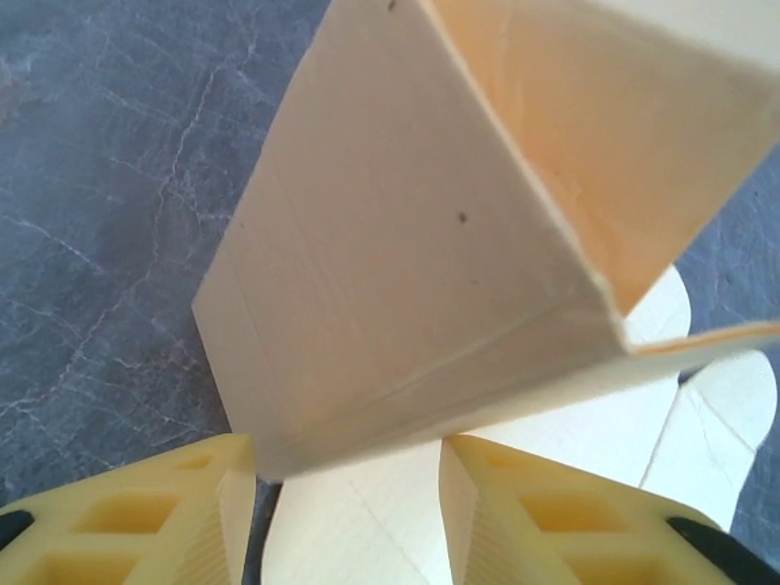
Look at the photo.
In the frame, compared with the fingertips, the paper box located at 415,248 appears higher.
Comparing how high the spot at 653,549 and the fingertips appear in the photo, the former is lower.
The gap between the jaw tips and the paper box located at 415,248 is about 0.05 m.
